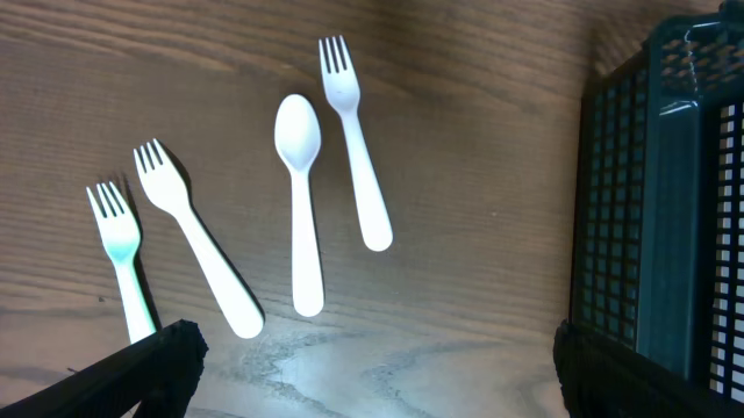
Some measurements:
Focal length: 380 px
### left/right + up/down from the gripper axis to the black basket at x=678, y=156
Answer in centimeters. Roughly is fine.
right by 24 centimetres, down by 2 centimetres

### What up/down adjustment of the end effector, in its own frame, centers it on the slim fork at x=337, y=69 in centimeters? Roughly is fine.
up by 4 centimetres

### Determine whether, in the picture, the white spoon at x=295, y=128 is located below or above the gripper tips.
above

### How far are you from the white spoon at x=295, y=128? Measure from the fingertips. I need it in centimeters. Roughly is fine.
~21 centimetres

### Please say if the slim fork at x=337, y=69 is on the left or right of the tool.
left

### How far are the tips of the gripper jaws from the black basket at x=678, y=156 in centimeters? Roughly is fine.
~33 centimetres

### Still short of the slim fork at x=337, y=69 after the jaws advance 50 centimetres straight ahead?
no

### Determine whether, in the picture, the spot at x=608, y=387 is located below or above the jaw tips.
below

